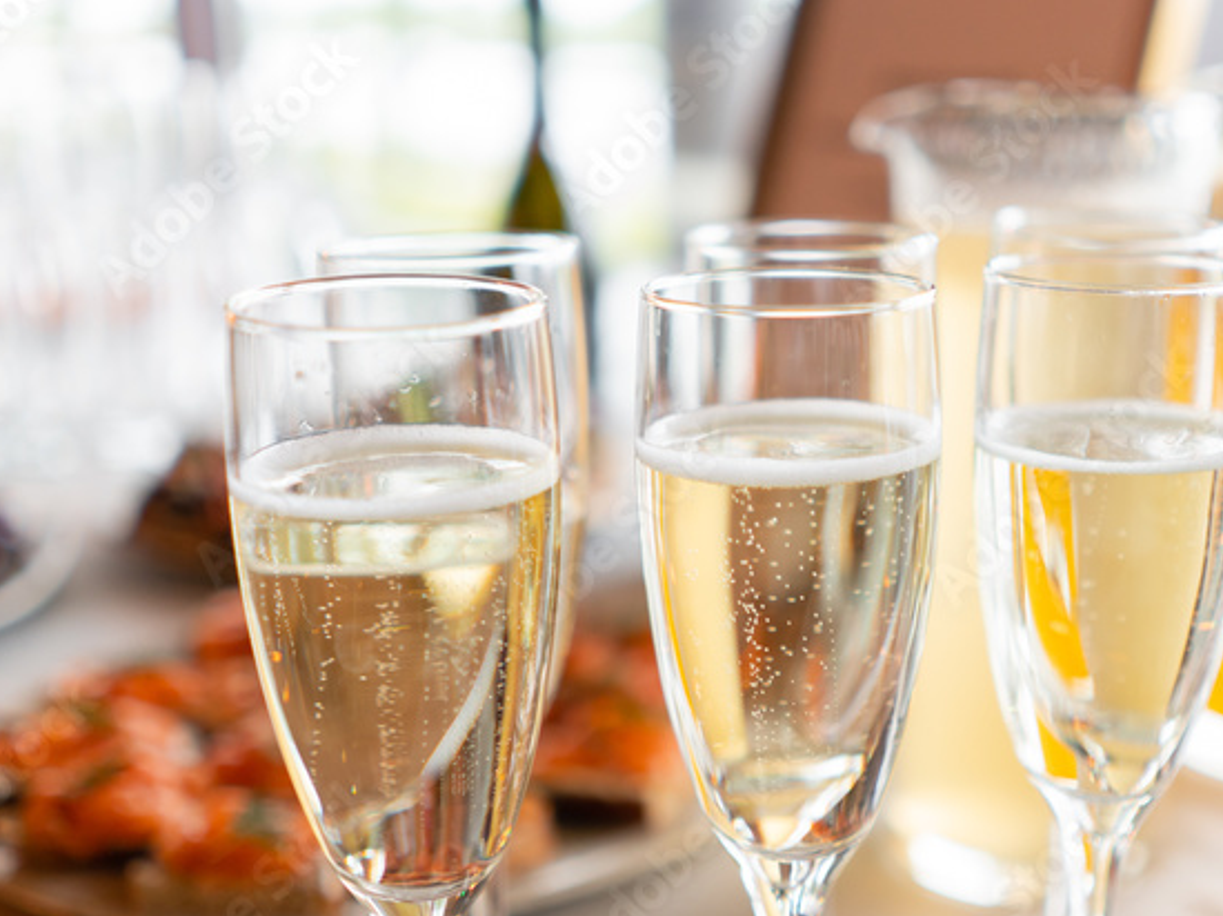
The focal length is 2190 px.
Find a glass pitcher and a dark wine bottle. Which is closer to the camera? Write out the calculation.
Glass pitcher: at (959, 201), depth ~ 64.7 cm
Dark wine bottle: at (537, 170), depth ~ 97.5 cm
Compare the depths: 64.7 < 97.5
Closer to the camera: glass pitcher
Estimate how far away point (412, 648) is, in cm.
43.0
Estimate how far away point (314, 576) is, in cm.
42.7
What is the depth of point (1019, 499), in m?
0.480
